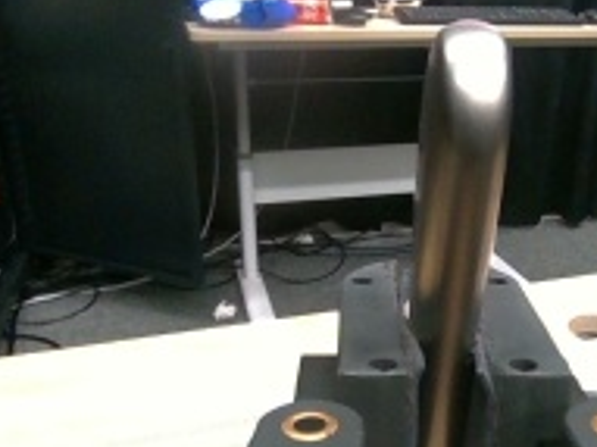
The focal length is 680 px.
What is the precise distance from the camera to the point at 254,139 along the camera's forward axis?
1921mm

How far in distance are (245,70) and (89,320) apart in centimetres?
74.1

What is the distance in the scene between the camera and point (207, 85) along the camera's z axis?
182.4 centimetres

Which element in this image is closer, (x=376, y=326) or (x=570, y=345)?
(x=376, y=326)

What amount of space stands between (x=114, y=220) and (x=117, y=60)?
15.71 inches

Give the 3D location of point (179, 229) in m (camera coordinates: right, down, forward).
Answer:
(-0.279, 0.018, 1.661)

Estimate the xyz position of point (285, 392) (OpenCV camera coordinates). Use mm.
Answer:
(-7, 108, 428)

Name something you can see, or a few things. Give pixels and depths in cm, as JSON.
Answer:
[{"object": "slim silver metal utensil handle", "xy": [454, 295], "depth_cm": 8.1}]

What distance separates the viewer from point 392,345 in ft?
0.27

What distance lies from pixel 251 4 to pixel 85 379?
101.5 centimetres

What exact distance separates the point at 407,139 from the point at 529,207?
57.1cm

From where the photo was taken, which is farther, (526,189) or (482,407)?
(526,189)

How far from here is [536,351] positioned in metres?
0.08

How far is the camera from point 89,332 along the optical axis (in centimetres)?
170.7

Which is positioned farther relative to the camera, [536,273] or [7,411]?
[536,273]

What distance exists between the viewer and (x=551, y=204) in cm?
233.9

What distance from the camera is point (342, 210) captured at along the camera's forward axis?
2204 millimetres

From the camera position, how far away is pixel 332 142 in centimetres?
197.0
